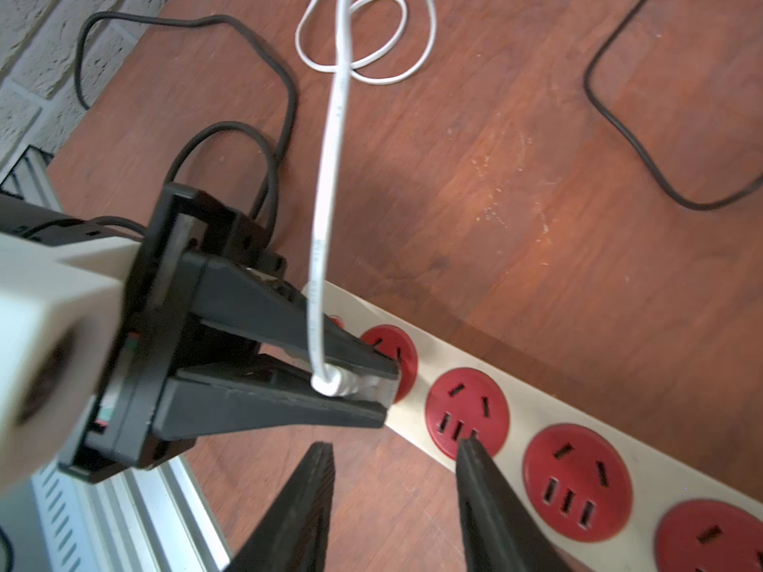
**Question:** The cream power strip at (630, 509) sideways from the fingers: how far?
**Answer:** 7.7cm right.

